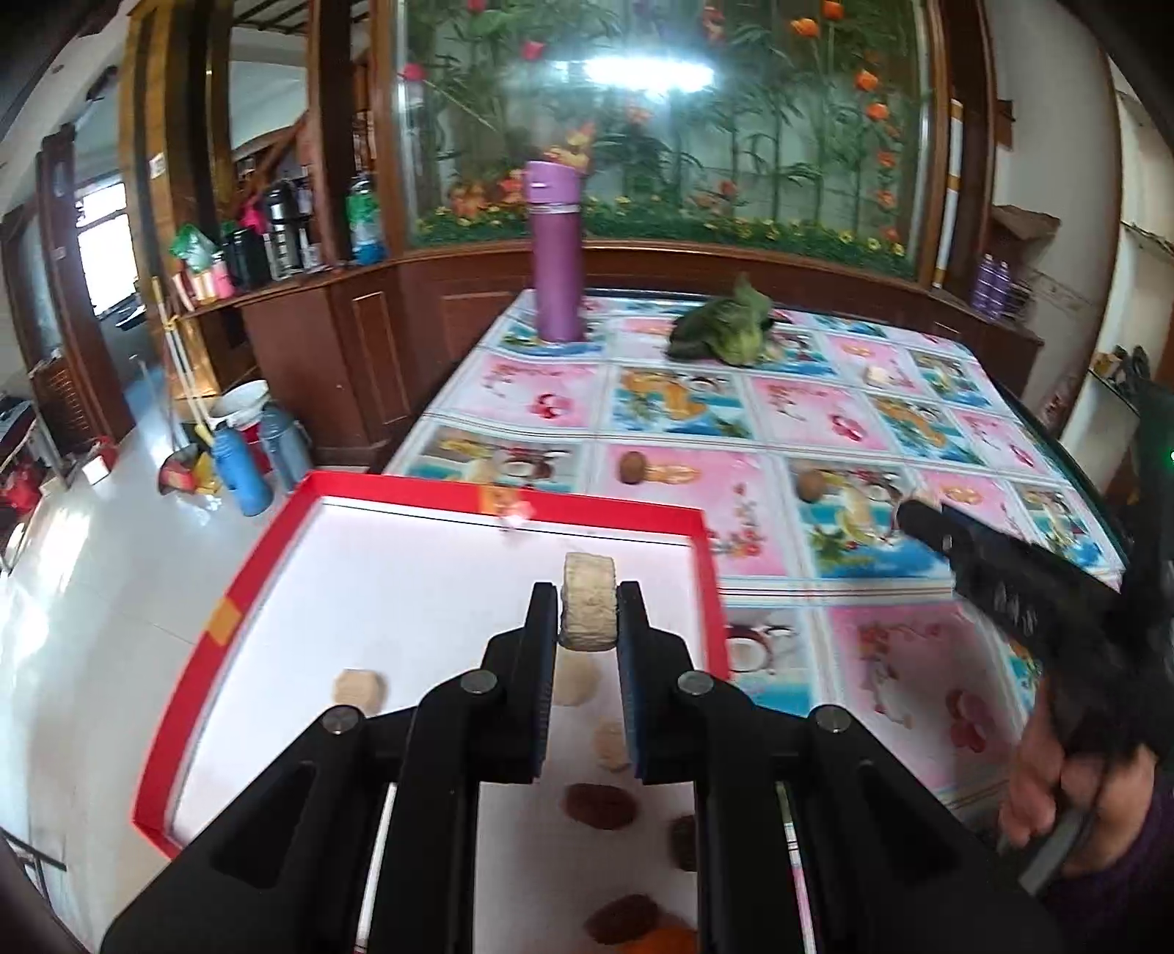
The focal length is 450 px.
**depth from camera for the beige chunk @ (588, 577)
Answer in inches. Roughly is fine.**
5 inches

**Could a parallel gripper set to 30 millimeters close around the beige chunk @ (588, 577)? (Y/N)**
Y

